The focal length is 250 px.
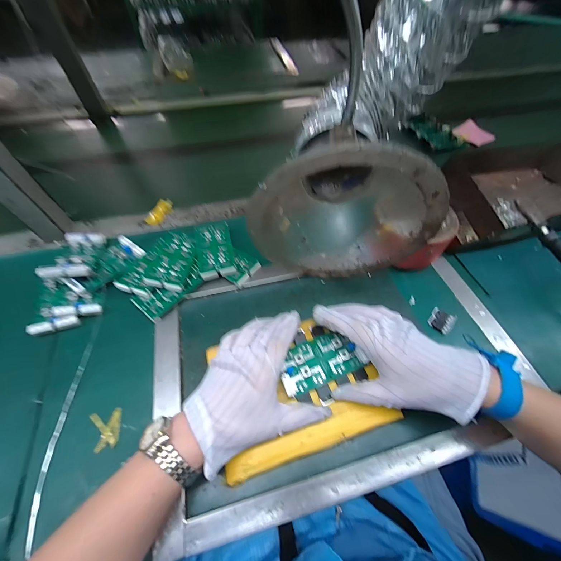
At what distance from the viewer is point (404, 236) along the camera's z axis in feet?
1.043

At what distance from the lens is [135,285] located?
35.4cm

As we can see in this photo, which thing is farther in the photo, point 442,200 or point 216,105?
point 216,105

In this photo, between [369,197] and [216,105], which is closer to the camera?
[369,197]

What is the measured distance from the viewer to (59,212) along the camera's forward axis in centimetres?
40.1

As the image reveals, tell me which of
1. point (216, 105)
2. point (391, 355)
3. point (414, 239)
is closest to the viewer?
point (391, 355)

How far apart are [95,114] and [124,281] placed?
0.565 meters

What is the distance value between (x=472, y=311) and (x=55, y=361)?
1.868 feet

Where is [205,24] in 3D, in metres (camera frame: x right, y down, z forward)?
(-0.371, -1.265, 1.240)

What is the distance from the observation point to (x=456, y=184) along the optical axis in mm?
425

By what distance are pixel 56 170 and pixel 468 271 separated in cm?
87.7

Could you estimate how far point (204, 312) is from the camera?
0.360 meters

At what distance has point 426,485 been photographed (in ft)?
1.388

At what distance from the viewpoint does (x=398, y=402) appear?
0.254 metres

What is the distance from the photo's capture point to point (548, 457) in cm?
25.2

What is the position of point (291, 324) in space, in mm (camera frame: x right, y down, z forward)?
(13, 52, 298)

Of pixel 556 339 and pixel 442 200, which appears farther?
pixel 556 339

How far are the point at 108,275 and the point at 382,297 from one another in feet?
1.332

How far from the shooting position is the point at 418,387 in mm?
252

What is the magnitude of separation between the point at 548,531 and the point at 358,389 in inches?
45.49

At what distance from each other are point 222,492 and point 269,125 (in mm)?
914

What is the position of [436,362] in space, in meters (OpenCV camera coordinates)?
(0.161, 0.085, 0.259)

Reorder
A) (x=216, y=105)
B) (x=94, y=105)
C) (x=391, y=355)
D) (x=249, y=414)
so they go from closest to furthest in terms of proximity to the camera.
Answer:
(x=249, y=414), (x=391, y=355), (x=94, y=105), (x=216, y=105)
